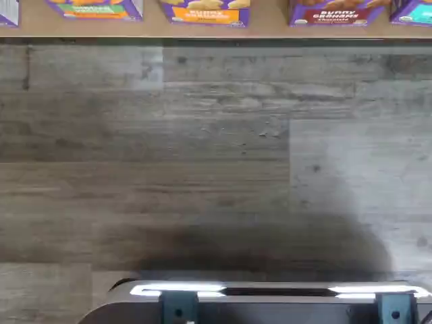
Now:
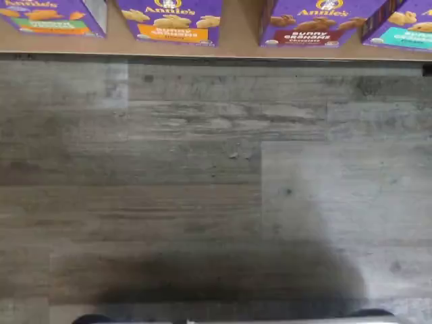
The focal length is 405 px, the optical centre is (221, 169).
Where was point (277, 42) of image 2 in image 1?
[306, 22]
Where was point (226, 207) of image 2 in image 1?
[255, 183]
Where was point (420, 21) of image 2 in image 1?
out of view
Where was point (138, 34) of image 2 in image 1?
[173, 17]
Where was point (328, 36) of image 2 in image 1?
[356, 14]
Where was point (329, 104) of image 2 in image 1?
[358, 82]
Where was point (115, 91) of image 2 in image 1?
[151, 73]
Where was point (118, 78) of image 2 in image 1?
[154, 60]
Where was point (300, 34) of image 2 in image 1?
[328, 13]
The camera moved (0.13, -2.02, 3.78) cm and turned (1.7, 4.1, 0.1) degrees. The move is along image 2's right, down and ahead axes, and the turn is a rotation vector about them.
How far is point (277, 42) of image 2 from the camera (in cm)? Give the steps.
Match in image 1: (306, 22)
Lens distortion: small
Without the rotation = (306, 22) rotated by (-1.7, -4.1, -0.1) degrees = (275, 37)
Disparity in y = 37 - 42 = -5 px, too small to triangulate
Estimated depth ≈ 67.2 cm
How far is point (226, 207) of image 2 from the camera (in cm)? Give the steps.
Match in image 1: (255, 183)
Lens distortion: small
Without the rotation = (255, 183) rotated by (-1.7, -4.1, -0.1) degrees = (226, 195)
Disparity in y = 195 - 207 = -12 px
Pixels from centre = 195 - 169 = 26 px
Depth = (focal length · move down - pixels from centre · move ahead) / disparity = (405 · (-2.02) - 26 · 3.78) / (-12) = (-818.1 - 98.28) / (-12) = -916.38 / (-12) = 76.4 cm
